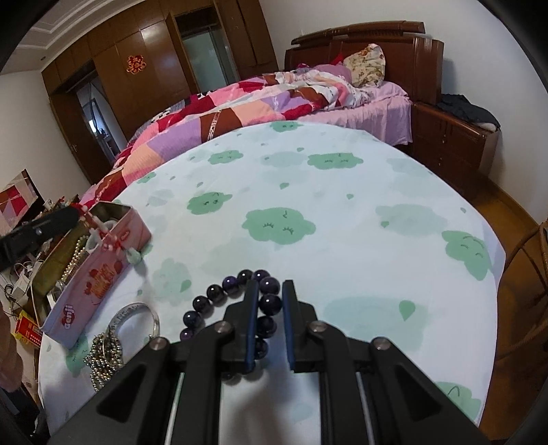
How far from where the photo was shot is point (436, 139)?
82.5 centimetres

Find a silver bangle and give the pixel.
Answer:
[136, 316]

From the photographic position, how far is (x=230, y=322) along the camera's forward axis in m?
0.08

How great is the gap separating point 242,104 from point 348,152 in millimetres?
835

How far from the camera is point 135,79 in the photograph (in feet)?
6.39

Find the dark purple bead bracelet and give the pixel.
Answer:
(225, 285)

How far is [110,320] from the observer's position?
0.16 m

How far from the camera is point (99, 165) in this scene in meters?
2.73

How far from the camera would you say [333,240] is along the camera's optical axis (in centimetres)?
16.5

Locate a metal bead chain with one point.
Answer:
[102,356]

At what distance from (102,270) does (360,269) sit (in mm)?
259

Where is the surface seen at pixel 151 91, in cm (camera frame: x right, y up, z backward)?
(-169.7, 207.7, -218.3)

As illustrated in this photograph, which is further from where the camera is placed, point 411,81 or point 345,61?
point 345,61

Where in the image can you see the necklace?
(102, 233)

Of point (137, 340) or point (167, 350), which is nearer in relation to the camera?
point (167, 350)

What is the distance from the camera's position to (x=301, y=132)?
12.84 inches

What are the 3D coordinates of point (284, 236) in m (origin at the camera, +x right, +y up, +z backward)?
(0.015, -0.002, -0.184)

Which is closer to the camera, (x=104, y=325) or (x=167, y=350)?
(x=167, y=350)

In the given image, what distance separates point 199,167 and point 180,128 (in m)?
0.63

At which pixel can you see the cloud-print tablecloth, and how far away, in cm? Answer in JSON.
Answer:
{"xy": [308, 191], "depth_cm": 21.7}

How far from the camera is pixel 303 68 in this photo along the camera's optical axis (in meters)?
1.50

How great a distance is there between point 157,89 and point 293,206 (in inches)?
130.67
